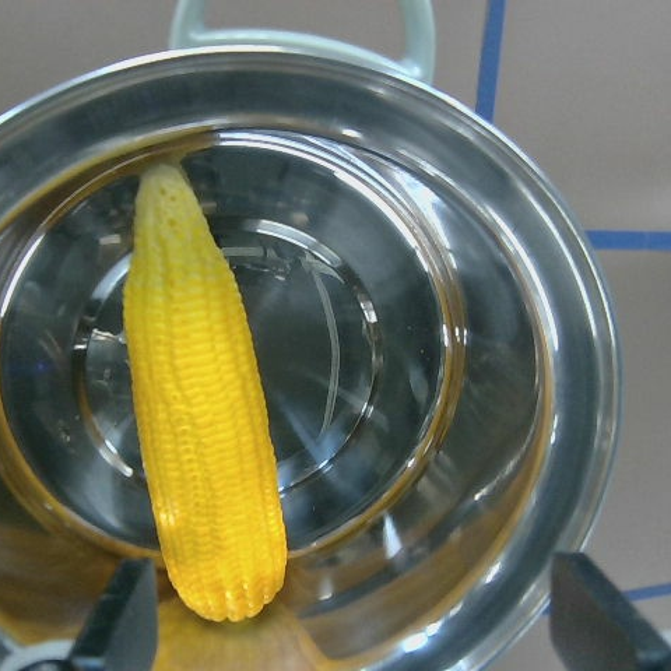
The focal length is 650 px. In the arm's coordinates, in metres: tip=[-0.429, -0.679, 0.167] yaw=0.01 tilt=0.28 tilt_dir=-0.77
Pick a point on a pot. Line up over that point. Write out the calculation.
Pot: at (431, 315)
Where the gripper would land: (262, 377)
Error right in the image ≈ 0.070 m
Error up in the image ≈ 0.029 m
Image right, in the arm's axes = (cos(yaw), sin(yaw)) = (cos(0.01), sin(0.01)) = (1.000, 0.010)
Image up, in the arm's axes = (-sin(yaw), cos(yaw)) = (-0.010, 1.000)
Move = error right × image right + error up × image up = 0.070 × (1.000, 0.010) + 0.029 × (-0.010, 1.000) = (0.070, 0.030) m
New position = tip + move = (-0.429, -0.679) + (0.070, 0.030) = (-0.359, -0.649) m
Length of the move = √(0.070² + 0.030²) = 0.076 m
Lined up before the move (within 0.02 m)? 0.076 ≥ 0.02, so no
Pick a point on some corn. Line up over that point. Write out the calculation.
Corn: at (207, 455)
Where the gripper would land: (262, 377)
Error right in the image ≈ -0.029 m
Error up in the image ≈ -0.005 m
Image right, in the arm's axes = (cos(yaw), sin(yaw)) = (cos(0.01), sin(0.01)) = (1.000, 0.010)
Image up, in the arm's axes = (-sin(yaw), cos(yaw)) = (-0.010, 1.000)
Move = error right × image right + error up × image up = -0.029 × (1.000, 0.010) + (-0.005) × (-0.010, 1.000) = (-0.029, -0.005) m
New position = tip + move = (-0.429, -0.679) + (-0.029, -0.005) = (-0.458, -0.684) m
Length of the move = √((-0.029)² + (-0.005)²) = 0.029 m
Lined up before the move (within 0.02 m)? 0.029 ≥ 0.02, so no
